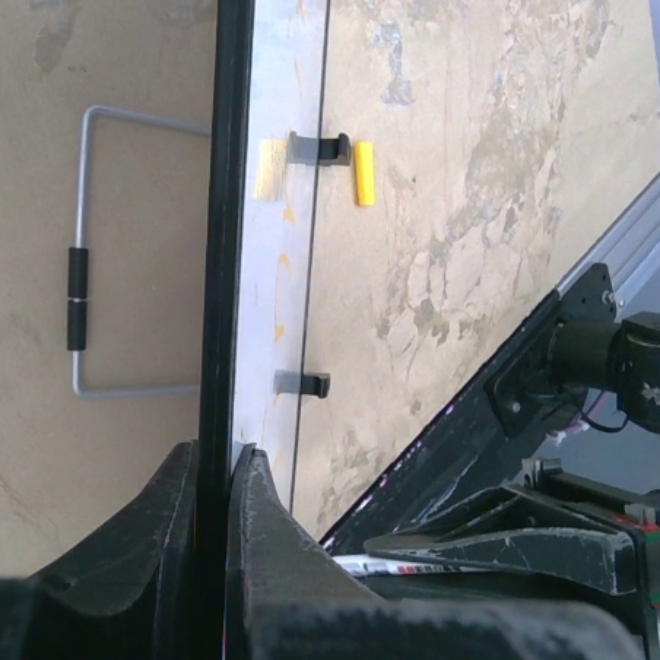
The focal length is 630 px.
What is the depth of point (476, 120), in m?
0.493
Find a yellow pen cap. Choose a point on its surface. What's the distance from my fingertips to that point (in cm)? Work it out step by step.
Where the fingertips would meet: pixel (216, 459), depth ≈ 14.8 cm
Yellow pen cap: pixel (364, 174), depth ≈ 42.7 cm
Forward = object depth - fingertip depth = 42.7 - 14.8 = 27.9 cm
Right of the fingertips ≈ 8.5 cm
Down from the fingertips ≈ -14.8 cm
Total distance = sqrt(forward^2 + right^2 + down^2) = sqrt(27.9^2 + 8.5^2 + (-14.8)^2) = 32.7 cm
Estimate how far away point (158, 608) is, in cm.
6.8
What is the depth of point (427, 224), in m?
0.480
